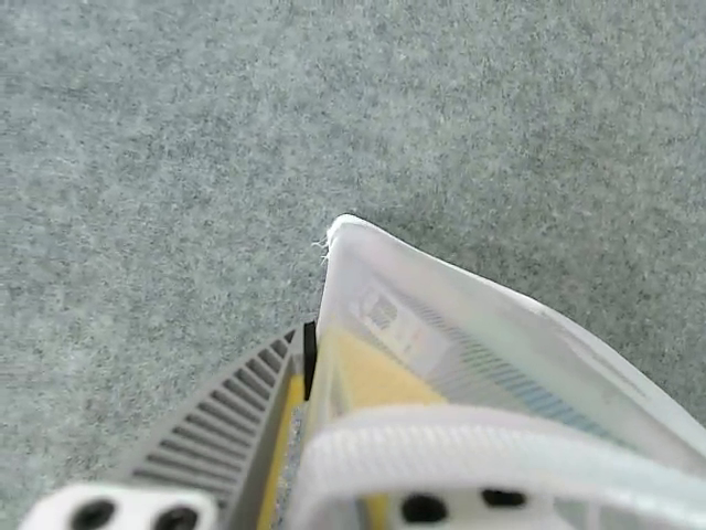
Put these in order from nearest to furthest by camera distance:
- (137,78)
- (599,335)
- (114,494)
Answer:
(114,494) < (137,78) < (599,335)

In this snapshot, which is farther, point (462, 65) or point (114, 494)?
point (462, 65)

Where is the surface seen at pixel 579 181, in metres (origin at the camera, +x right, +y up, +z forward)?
(0.111, 0.035, 0.234)

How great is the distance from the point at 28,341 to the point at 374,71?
191 millimetres

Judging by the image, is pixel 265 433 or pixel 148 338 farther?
pixel 148 338

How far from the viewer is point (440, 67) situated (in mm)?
218

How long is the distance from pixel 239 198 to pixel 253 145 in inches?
0.92

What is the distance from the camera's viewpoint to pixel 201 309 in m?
0.226

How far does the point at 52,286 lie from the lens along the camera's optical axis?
218 millimetres

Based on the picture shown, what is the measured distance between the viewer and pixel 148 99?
0.683 ft

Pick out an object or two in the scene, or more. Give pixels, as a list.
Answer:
- pouch [474, 352]

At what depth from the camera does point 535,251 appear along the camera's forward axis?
9.38 inches

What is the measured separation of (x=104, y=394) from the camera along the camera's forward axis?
22.7cm

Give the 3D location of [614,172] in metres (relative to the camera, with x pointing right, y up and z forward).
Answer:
(0.128, 0.039, 0.235)

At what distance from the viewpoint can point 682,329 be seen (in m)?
0.254

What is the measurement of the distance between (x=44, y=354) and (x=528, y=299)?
22.2 cm

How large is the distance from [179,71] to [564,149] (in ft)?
0.566

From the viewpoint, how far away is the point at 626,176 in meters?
0.236
